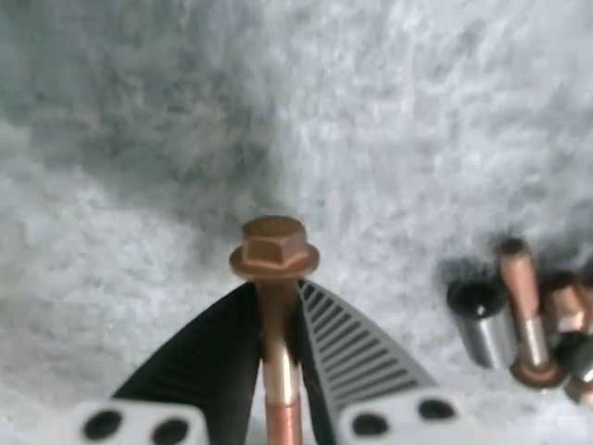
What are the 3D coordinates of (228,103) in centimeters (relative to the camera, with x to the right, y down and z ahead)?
(-1.6, -2.8, 9.7)

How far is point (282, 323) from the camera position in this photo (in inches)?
4.36

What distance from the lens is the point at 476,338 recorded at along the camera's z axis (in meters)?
0.133

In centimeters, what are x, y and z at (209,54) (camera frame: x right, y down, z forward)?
(-1.9, -3.6, 8.9)

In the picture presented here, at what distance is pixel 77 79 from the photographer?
0.095 meters

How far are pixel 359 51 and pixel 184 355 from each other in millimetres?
76

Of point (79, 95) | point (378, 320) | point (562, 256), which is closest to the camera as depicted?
point (79, 95)

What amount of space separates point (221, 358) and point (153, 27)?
73 mm

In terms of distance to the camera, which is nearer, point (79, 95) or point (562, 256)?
point (79, 95)

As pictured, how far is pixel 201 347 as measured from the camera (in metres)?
0.098

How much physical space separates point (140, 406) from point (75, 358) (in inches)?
4.87

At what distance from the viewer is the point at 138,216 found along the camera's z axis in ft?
0.400

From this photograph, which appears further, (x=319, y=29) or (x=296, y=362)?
(x=296, y=362)

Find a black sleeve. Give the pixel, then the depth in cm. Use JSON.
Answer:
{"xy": [477, 322], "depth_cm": 12.7}

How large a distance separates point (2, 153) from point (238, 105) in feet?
0.218

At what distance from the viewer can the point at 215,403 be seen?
0.277 ft

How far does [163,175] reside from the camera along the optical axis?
0.112 metres

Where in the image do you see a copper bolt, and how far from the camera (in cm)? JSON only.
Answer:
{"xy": [275, 247], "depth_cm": 10.0}

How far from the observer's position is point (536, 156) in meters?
0.101
